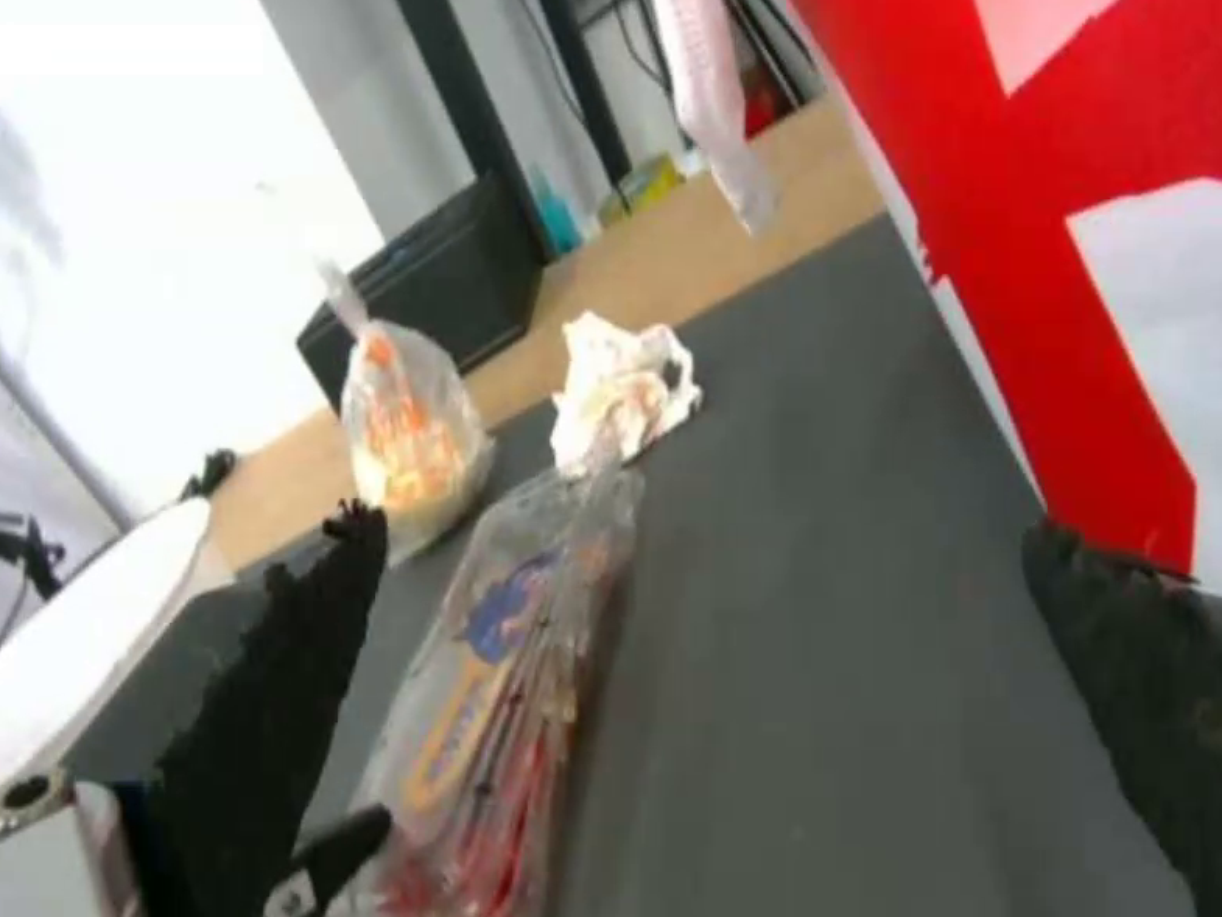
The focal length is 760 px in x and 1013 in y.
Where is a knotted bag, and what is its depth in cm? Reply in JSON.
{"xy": [403, 428], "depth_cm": 49.6}
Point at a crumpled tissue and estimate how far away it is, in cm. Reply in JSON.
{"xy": [618, 386], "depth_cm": 45.9}
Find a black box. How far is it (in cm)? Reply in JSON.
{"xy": [435, 288], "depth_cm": 68.9}
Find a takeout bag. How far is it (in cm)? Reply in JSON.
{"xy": [1104, 209], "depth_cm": 14.1}
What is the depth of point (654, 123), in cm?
186.3
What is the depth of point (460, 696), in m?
0.33
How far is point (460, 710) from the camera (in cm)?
32.6
